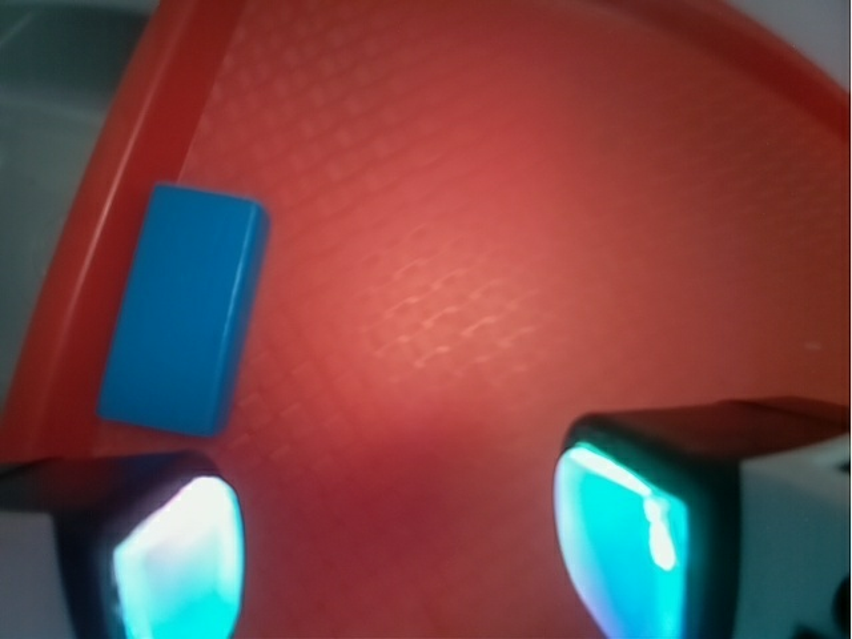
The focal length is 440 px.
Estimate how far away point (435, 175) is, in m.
0.128
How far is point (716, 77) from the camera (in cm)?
14.9
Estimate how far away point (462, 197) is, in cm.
12.9
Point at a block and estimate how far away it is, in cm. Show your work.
Position in the image: (184, 309)
Edge pixels: (157, 429), (211, 192)
Size in pixels = sqrt((211 - 157)^2 + (429 - 192)^2) = 243 px
Actual size: about 5.8 cm
Depth = focal length * actual size / size in pixels = 440 * 5.8 / 243 = 10.5 cm
